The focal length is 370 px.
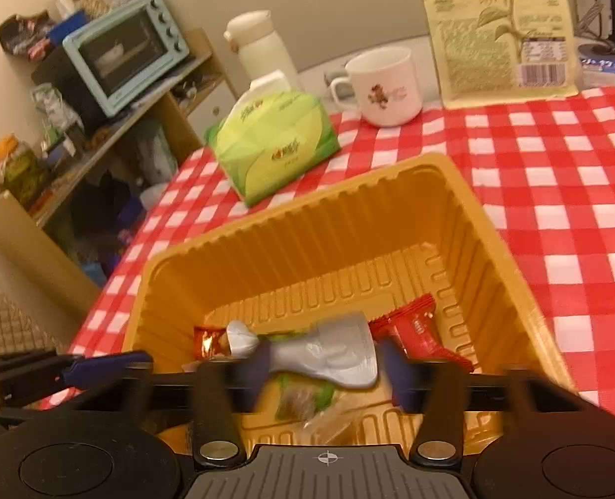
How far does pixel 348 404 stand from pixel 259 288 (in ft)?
0.447

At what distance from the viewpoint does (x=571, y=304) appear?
0.209 metres

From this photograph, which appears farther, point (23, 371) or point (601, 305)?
point (601, 305)

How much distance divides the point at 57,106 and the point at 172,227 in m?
0.802

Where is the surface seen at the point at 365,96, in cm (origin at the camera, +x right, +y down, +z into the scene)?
(6.9, -18.5, 41.8)

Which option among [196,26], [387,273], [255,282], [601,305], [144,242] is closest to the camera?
[601,305]

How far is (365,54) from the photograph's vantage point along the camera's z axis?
16.89 inches

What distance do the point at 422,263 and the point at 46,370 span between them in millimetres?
271

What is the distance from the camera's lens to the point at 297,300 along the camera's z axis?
1.010 ft

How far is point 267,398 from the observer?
255 mm

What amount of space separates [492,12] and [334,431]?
47.3 cm

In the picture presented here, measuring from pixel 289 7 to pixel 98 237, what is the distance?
0.953m

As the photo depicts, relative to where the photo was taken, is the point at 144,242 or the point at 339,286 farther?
the point at 144,242

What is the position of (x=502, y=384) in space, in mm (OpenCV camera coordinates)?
(48, 34, 78)

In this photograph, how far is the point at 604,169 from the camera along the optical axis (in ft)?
0.881

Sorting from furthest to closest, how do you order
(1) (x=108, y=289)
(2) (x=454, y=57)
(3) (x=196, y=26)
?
1. (3) (x=196, y=26)
2. (1) (x=108, y=289)
3. (2) (x=454, y=57)

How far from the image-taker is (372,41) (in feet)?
3.382

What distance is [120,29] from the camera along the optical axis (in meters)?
0.919

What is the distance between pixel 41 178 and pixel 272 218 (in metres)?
0.945

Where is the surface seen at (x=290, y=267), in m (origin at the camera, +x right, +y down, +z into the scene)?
(-0.014, 0.015, 0.313)

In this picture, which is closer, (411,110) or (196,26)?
(411,110)

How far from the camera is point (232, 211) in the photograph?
0.445 m

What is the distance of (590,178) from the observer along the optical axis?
0.885 ft
